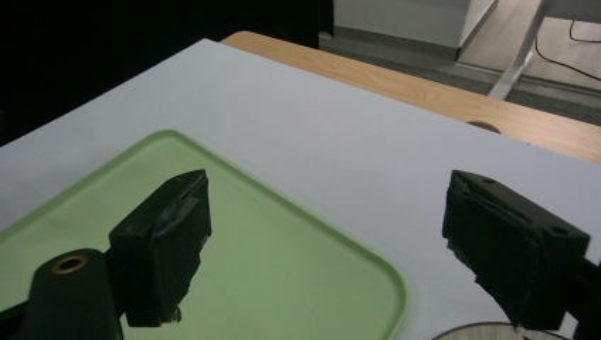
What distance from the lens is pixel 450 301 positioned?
25.1cm

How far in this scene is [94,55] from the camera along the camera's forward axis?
82.0cm

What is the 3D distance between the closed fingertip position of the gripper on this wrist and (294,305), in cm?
18.3

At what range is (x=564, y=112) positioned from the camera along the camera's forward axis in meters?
1.278

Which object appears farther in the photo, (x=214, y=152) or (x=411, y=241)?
(x=214, y=152)

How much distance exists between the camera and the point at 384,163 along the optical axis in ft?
1.168

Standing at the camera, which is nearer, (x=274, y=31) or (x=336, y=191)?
(x=336, y=191)

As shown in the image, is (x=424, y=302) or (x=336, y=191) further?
(x=336, y=191)

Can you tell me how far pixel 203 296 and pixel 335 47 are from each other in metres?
1.803

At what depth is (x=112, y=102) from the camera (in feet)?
1.663

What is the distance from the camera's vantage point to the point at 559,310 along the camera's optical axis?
0.217ft

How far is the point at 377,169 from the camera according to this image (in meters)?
0.352

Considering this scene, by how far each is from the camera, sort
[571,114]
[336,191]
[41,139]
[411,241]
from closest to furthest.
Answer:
1. [411,241]
2. [336,191]
3. [41,139]
4. [571,114]

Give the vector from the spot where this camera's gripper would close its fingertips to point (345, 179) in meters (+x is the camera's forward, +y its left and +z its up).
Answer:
(0.236, -0.042, -0.004)

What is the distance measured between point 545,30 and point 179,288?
2288mm

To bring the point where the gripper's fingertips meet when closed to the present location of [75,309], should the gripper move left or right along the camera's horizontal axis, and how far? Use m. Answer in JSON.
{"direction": "left", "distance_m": 0.046}

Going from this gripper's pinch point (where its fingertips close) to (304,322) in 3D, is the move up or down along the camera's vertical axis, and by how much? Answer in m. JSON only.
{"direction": "down", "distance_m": 0.118}

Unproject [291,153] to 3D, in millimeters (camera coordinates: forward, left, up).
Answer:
(384, 11, 20)

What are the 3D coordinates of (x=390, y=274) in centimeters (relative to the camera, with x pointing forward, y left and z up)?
(26.3, -7.8, -9.0)

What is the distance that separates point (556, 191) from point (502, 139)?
3.19 inches

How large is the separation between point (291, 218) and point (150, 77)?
16.12 inches

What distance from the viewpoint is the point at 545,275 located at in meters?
0.064

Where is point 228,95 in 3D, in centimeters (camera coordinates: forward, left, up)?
(48.5, 11.2, 11.7)

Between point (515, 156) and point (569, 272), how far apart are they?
1.101ft

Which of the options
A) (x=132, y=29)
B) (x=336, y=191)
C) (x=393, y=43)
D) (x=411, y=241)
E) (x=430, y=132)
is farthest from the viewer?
(x=393, y=43)

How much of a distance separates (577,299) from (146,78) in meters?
0.615

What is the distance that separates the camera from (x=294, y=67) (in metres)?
0.562
